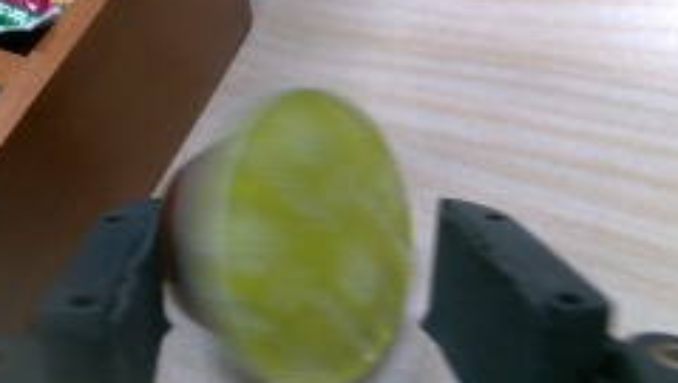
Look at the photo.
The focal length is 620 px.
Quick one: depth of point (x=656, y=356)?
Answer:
7.0 cm
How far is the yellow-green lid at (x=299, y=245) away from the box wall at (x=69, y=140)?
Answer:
5.6 cm
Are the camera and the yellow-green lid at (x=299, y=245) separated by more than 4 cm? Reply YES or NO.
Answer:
YES
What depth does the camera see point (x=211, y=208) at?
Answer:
8.6 cm
